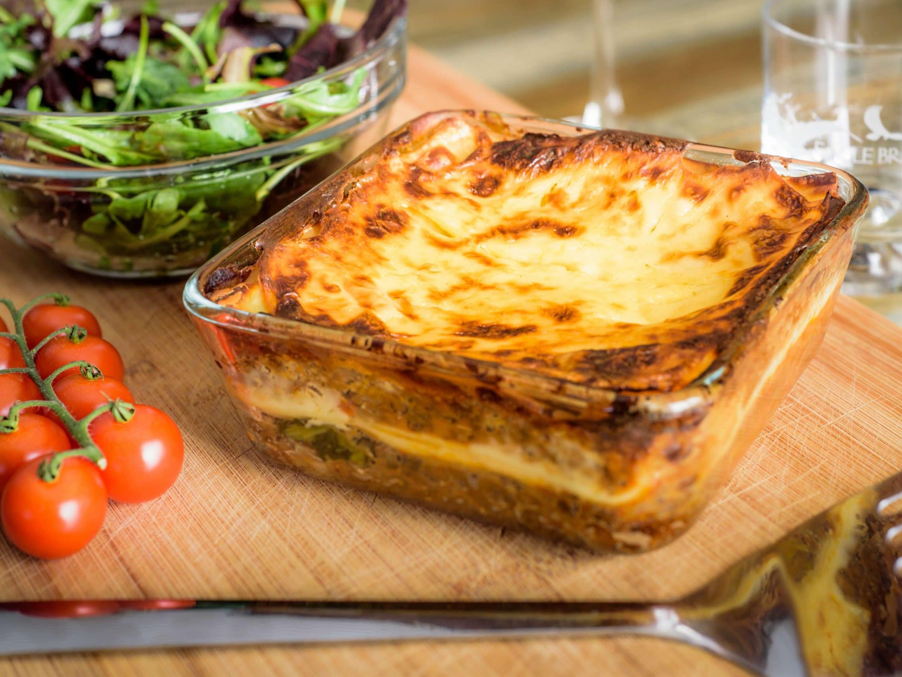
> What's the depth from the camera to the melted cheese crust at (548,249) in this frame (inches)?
Close to 17.2 in.
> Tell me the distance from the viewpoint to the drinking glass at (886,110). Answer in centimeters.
That's 50.8 cm.
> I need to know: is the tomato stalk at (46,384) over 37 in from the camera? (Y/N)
N.
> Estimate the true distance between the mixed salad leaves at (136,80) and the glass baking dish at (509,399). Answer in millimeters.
Somewhere around 226 mm.
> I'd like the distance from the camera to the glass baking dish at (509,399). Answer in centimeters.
It's 36.7 cm away.
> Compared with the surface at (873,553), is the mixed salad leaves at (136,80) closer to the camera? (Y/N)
N.
